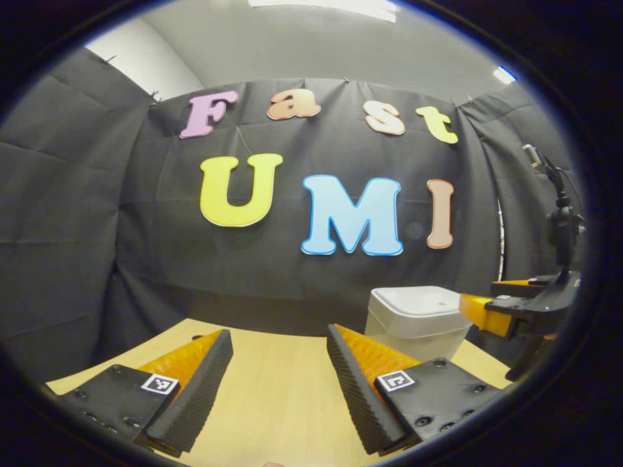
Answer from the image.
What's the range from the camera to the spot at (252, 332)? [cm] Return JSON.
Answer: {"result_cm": 55.5}
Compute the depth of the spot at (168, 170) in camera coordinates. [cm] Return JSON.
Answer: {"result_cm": 60.1}
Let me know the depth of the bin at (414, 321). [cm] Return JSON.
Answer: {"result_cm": 26.8}
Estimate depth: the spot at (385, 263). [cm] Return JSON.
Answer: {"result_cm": 58.3}
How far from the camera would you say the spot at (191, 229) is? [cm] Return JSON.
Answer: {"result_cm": 58.3}
